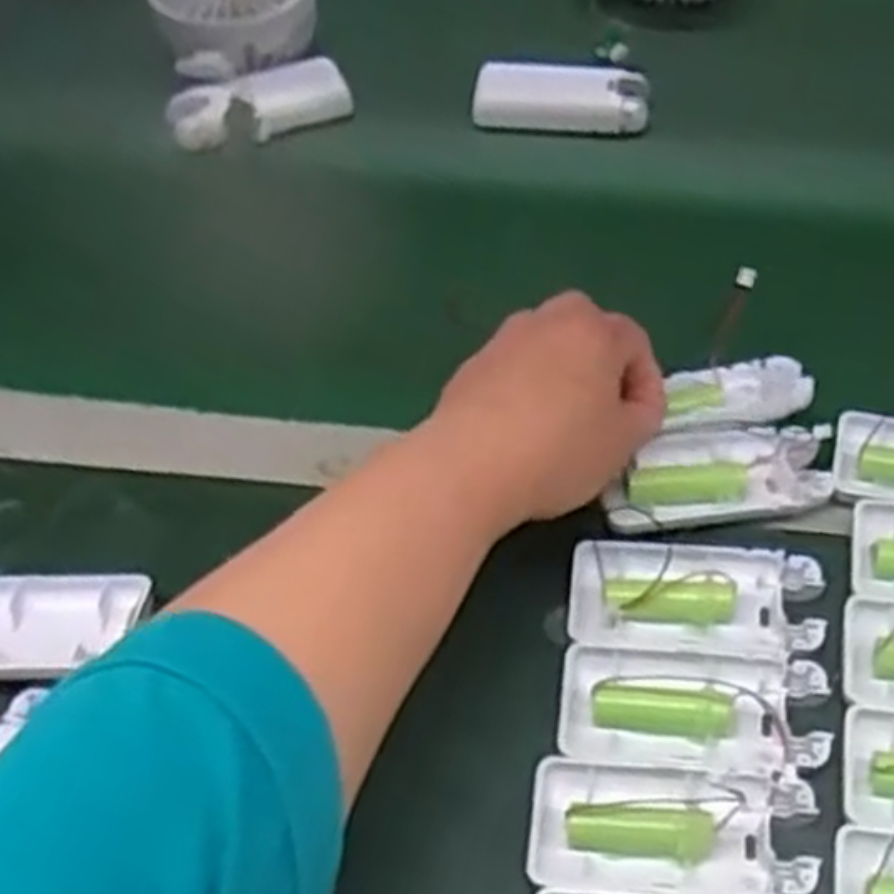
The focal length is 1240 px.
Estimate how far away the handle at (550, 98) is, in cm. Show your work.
Edge pixels: (473, 94), (649, 104)
True span ≈ 9.5 cm
Span in pixels = √((649 - 473)² + (104 - 94)²) = 176 px
Distance = focal length · true span / span in pixels = 1240 · 9.5 / 176 = 66.9 cm
